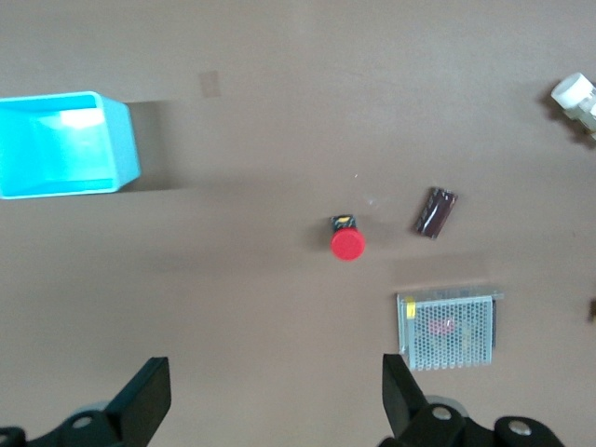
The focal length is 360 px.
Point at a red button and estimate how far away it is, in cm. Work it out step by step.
Position in the image: (348, 242)
Endpoints: (331, 243), (364, 243)
Span in the image = 364 - 331 = 33 px
True span ~ 3.7 cm
Distance from the camera = focal length * true span / span in the image = 360 * 3.7 / 33 = 40.4 cm
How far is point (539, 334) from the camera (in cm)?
50.6
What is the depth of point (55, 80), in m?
0.443
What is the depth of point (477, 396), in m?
0.537
